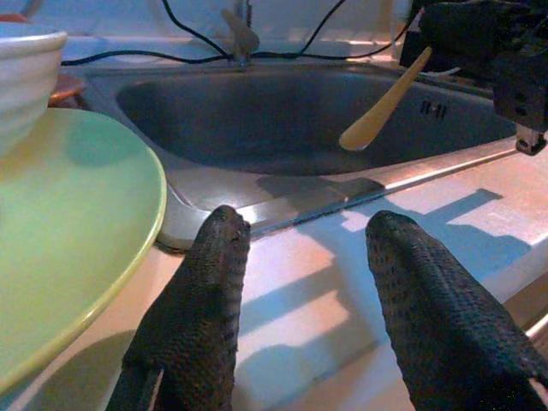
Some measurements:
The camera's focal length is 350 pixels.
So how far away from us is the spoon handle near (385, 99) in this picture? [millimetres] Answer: Roughly 210 mm from the viewpoint.
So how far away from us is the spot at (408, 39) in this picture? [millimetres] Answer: Roughly 613 mm from the viewpoint.
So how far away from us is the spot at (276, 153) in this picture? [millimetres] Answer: Roughly 584 mm from the viewpoint.
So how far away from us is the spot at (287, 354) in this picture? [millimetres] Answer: Roughly 109 mm from the viewpoint.
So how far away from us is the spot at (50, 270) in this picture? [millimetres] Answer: Roughly 115 mm from the viewpoint.
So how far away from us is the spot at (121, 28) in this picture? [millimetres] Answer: Roughly 474 mm from the viewpoint.
